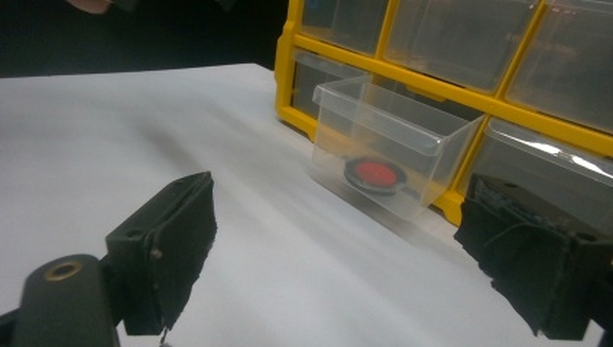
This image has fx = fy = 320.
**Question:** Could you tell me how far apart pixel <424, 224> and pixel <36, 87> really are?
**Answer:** about 53.2 centimeters

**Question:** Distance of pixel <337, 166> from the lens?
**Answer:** about 29.5 centimeters

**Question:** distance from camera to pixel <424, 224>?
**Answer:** about 29.8 centimeters

